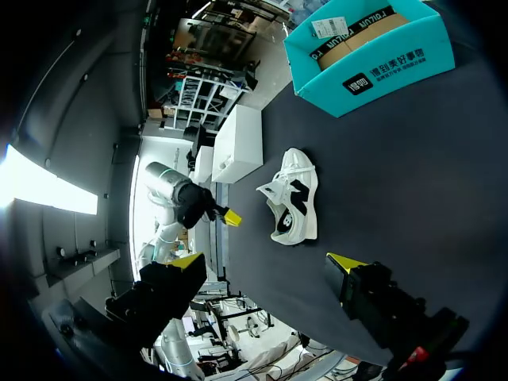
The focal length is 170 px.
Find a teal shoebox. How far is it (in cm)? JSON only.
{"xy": [344, 86], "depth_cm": 27.3}
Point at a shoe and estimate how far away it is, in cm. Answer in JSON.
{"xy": [290, 192], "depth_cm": 43.8}
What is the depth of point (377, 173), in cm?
30.4
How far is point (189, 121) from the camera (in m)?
4.085
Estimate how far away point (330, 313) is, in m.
0.356
